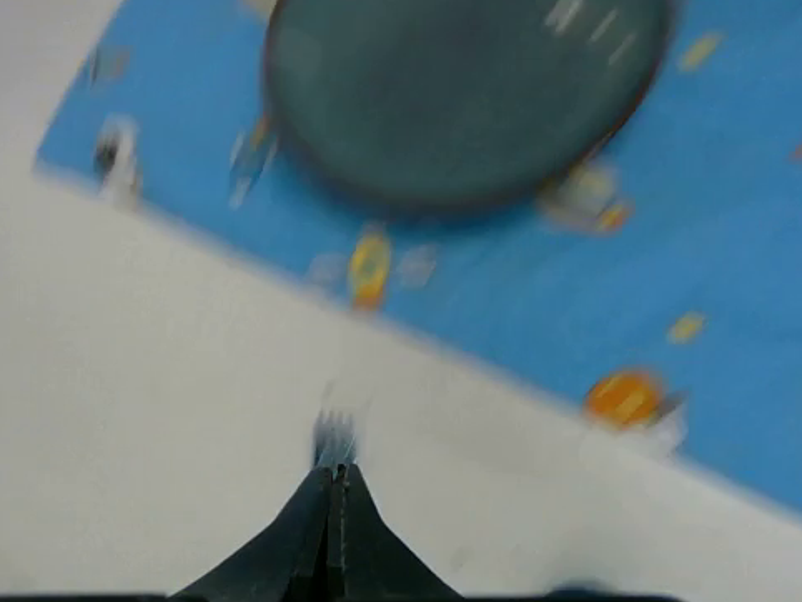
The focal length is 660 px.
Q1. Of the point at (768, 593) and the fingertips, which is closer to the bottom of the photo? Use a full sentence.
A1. The point at (768, 593) is nearer the bottom of the photo than the fingertips.

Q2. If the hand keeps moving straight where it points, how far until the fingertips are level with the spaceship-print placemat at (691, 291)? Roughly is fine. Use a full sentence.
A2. In the pointing direction, the distance still to close between the jaws and the spaceship-print placemat at (691, 291) is 14 cm.

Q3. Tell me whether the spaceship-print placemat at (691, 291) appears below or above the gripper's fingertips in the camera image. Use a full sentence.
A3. The spaceship-print placemat at (691, 291) appears above the gripper's fingertips in the camera image.

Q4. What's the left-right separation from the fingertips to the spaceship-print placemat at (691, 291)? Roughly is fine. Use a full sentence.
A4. Laterally, the spaceship-print placemat at (691, 291) lies away from the gripper tips by 15 cm to the right.

